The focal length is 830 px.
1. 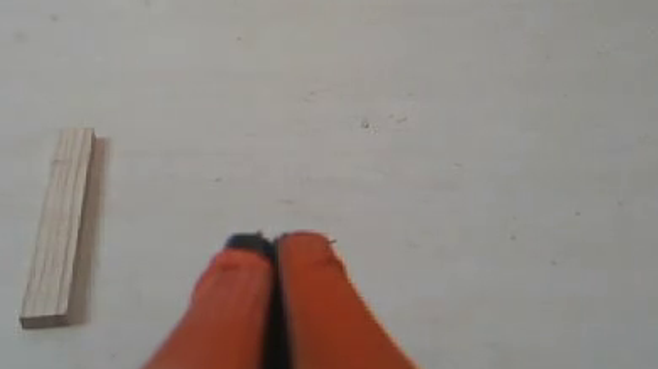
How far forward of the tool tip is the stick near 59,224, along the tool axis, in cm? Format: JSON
{"answer_cm": 21.0}
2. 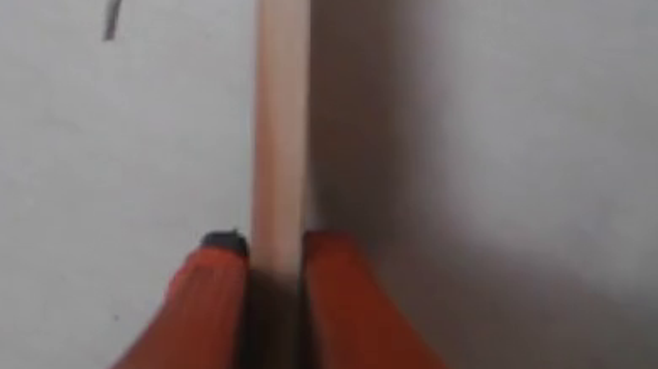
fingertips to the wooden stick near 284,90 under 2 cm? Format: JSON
{"answer": false}
